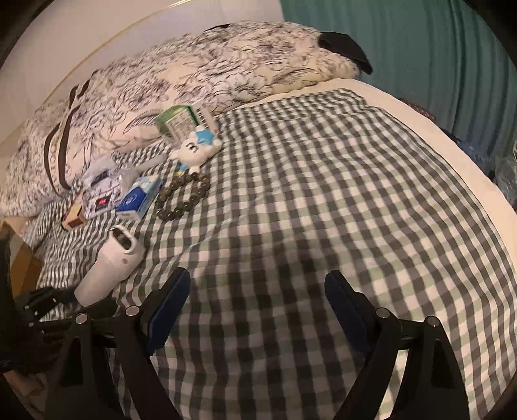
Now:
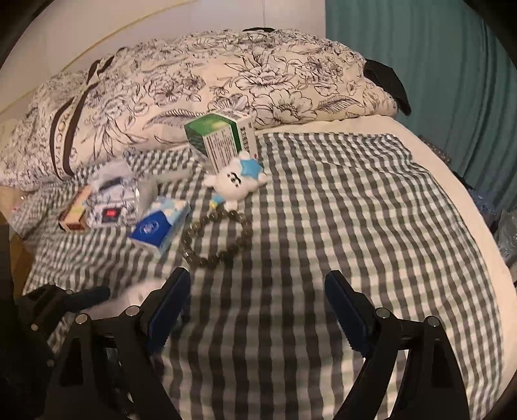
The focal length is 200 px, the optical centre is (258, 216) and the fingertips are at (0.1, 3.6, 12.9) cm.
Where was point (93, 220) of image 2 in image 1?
[88, 212]
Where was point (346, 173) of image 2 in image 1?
[293, 124]
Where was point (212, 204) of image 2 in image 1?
[179, 173]
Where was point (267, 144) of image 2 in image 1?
[226, 120]
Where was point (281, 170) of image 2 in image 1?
[236, 136]
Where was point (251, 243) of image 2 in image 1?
[209, 193]
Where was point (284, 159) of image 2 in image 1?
[238, 126]
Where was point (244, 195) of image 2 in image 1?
[204, 160]
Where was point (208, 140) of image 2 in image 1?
[170, 124]
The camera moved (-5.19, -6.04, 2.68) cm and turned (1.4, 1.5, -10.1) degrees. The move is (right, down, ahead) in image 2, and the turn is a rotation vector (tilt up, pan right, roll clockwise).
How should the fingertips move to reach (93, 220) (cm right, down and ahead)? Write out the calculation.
In image 1: (88, 212)
Lens distortion: too large to triangulate
Depth ≈ 22.6 cm
Right of the camera ≈ -24.9 cm
Down from the camera ≈ 0.5 cm
From the fingertips = (right, down, depth) - fingertips = (-24.9, 0.5, 22.6) - (0.1, 3.6, 12.9) = (-25.0, -3.1, 9.7) cm
Between the fingers? no
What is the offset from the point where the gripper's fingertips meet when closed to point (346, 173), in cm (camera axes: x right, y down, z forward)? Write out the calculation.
In image 1: (293, 124)
Lens distortion: too large to triangulate
Depth ≈ 24.8 cm
Right of the camera ≈ 12.0 cm
Down from the camera ≈ -5.9 cm
From the fingertips = (right, down, depth) - fingertips = (12.0, -5.9, 24.8) - (0.1, 3.6, 12.9) = (11.9, -9.5, 11.9) cm
Between the fingers? no
